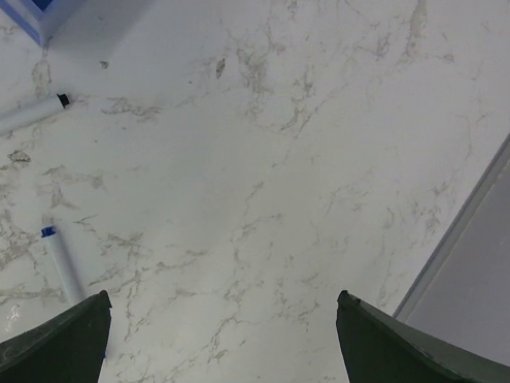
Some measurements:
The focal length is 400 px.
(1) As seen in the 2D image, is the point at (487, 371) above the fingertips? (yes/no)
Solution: No
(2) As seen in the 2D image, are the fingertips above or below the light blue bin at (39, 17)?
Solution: Below
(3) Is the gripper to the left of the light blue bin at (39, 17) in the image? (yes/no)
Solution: No
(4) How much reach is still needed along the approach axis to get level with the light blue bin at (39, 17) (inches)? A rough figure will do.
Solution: 5 in
